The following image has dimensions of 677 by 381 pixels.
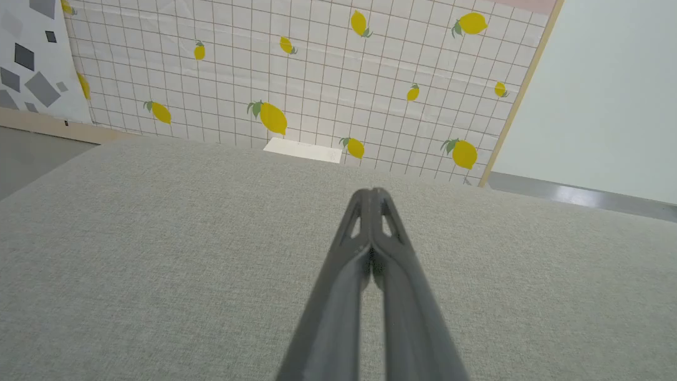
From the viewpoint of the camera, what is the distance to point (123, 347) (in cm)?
19.0

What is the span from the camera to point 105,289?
0.221 m

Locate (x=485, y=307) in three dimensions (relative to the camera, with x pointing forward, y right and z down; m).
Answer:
(0.242, 0.120, 0.095)

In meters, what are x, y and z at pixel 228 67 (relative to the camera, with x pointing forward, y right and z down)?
(0.845, -0.305, -0.344)

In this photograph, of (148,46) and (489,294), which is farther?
(148,46)

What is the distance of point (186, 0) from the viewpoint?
761mm

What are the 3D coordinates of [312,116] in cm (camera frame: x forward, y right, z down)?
(90.3, -7.9, -22.1)

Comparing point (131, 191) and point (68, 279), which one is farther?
point (131, 191)

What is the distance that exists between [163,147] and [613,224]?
63.1 centimetres

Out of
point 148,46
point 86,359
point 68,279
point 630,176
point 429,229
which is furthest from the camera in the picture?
point 630,176

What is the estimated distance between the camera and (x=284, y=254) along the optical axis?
0.869 feet

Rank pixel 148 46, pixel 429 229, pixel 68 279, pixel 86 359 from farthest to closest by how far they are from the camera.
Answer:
pixel 148 46 > pixel 429 229 > pixel 68 279 > pixel 86 359

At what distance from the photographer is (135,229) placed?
0.272 m

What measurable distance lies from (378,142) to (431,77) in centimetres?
24.1

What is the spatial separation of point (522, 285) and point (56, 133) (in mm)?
1364

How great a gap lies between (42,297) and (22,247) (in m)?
0.068

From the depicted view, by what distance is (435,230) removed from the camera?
0.320m

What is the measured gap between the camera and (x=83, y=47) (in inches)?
33.47

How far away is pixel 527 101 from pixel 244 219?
1.059 meters

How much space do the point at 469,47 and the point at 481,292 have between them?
2.341 ft

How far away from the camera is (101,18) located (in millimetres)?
800

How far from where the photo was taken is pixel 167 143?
43.2 centimetres

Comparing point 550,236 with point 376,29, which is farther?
point 376,29
